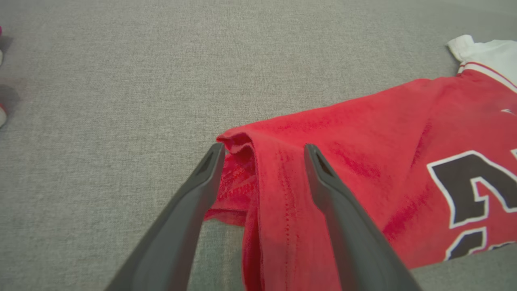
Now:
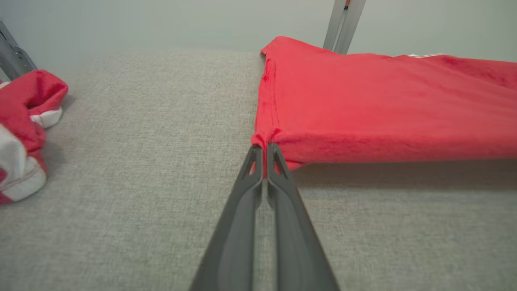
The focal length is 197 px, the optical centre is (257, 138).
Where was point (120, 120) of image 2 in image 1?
[64, 56]
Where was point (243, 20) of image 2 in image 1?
out of view
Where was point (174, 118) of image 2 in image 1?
[118, 51]
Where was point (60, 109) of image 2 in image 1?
[0, 51]
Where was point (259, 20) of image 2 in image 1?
out of view
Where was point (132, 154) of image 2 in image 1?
[82, 87]
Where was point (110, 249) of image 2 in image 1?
[79, 161]
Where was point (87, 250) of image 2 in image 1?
[60, 164]
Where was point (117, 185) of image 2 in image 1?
[74, 114]
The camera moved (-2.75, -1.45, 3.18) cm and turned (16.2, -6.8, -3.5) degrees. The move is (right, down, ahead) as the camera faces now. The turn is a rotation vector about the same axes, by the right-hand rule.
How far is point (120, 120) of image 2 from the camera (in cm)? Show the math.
Match in image 1: (64, 56)
Lens distortion: too large to triangulate
Depth ≈ 17.6 cm
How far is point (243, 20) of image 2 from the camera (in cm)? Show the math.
Match in image 1: out of view, so can't triangulate
Depth ≈ 54.2 cm
